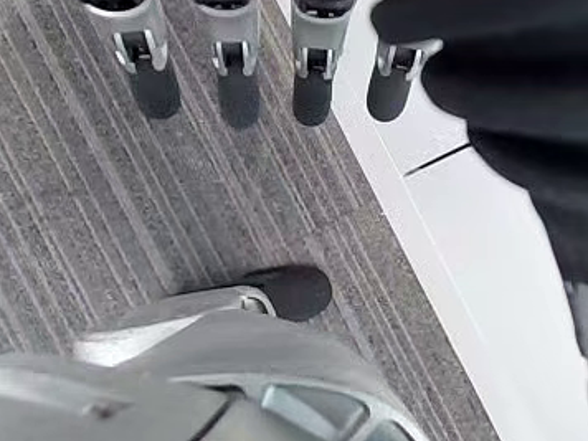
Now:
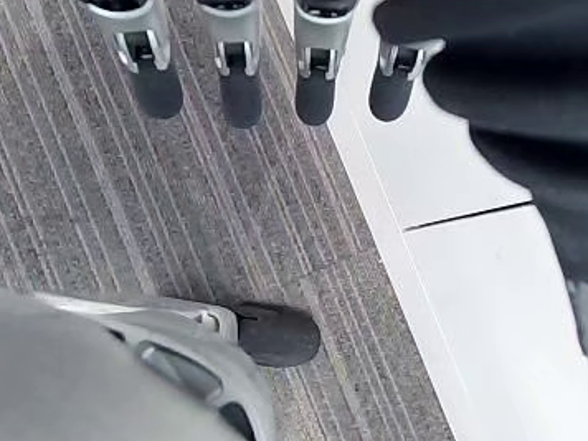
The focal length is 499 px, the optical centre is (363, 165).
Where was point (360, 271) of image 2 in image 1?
[363, 225]
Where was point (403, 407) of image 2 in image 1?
[418, 355]
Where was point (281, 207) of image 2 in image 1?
[279, 167]
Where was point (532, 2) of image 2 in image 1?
on the gripper
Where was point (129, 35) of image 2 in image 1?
on the gripper
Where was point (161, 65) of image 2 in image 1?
on the gripper
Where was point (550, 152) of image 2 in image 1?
on the gripper
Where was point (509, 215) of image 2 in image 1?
hidden
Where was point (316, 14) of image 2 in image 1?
on the gripper
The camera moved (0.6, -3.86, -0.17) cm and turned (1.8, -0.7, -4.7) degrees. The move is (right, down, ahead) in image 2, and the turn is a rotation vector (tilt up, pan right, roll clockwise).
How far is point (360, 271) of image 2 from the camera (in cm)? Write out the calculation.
Match in image 1: (363, 225)
Lens distortion: small
Corrected for the turn = (363, 225) rotated by (-1.8, 0.7, 4.7) degrees = (364, 241)
Parallax in y = 241 - 271 = -30 px
Pixels from centre = 241 - 165 = 76 px
Depth = (focal length × move down - pixels from centre × move ahead) / parallax = (499 × (-3.86) - 76 × (-0.17)) / (-30) = (-1926.14 - (-12.92)) / (-30) = -1913.22 / (-30) = 63.8 cm
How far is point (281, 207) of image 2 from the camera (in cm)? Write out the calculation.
Match in image 1: (279, 167)
Lens distortion: small
Corrected for the turn = (279, 167) rotated by (-1.8, 0.7, 4.7) degrees = (285, 176)
Parallax in y = 176 - 207 = -31 px
Pixels from centre = 176 - 165 = 11 px
Depth = (focal length × move down - pixels from centre × move ahead) / parallax = (499 × (-3.86) - 11 × (-0.17)) / (-31) = (-1926.14 - (-1.87)) / (-31) = -1924.27 / (-31) = 62.1 cm
